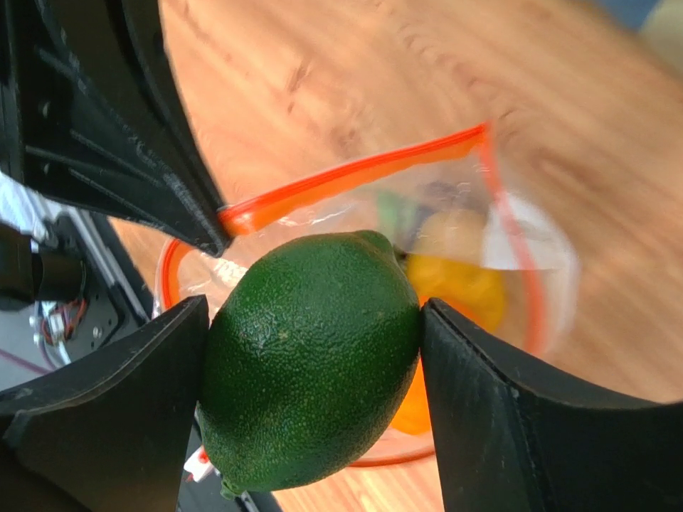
[request] How far does the camera sit from point (27, 395)? A rough figure will do.
[reply] 0.07 m.
[request] Does point (145, 345) or point (432, 97) sit farther from the camera?
[reply] Point (432, 97).
[request] hey which is further back, point (387, 33) or point (224, 82)
[reply] Point (224, 82).
[request] What's the camera depth reading for point (321, 248)? A rough figure will do.
[reply] 0.14 m.
[request] Tell me the distance from the viewpoint to point (252, 40). A rough figure will do.
[reply] 0.49 m.
[request] need distance point (432, 97) to point (145, 345)
A rough figure will do.
[reply] 0.35 m.
